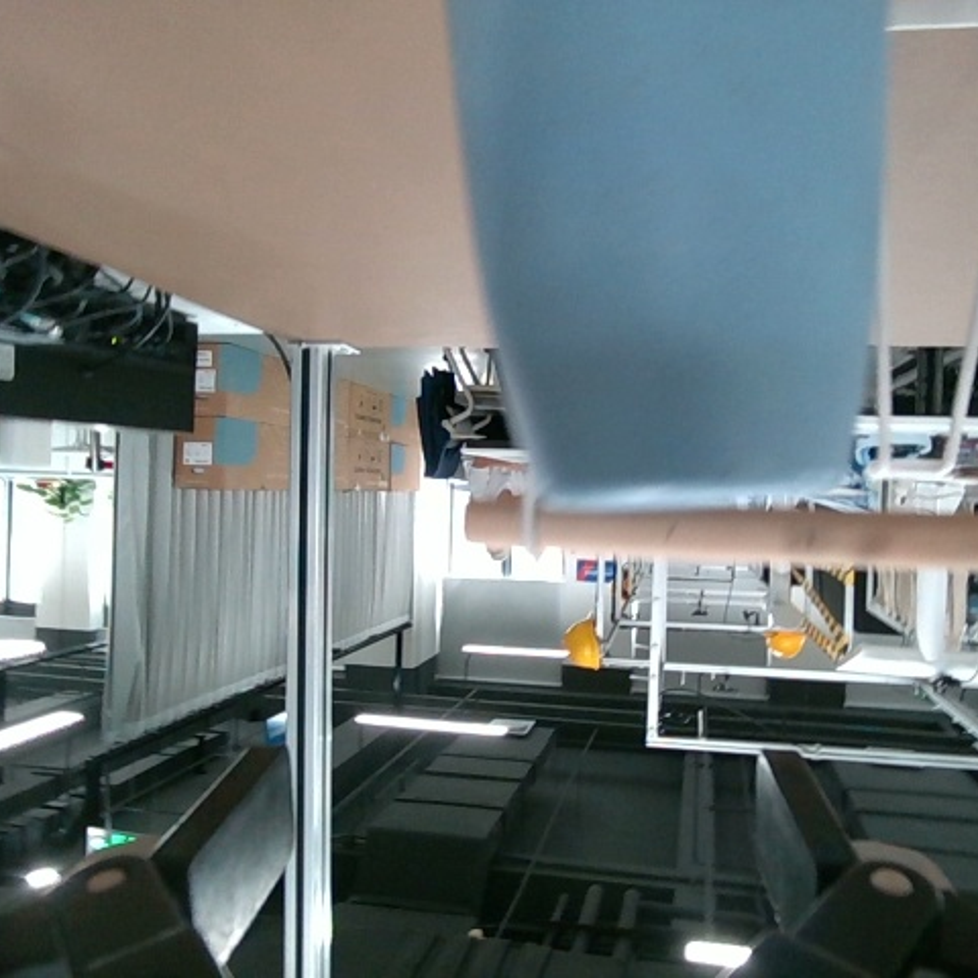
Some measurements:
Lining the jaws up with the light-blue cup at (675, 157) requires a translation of 28 millimetres right and 124 millimetres up.
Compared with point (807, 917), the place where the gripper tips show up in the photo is higher.
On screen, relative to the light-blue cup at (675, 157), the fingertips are lower.
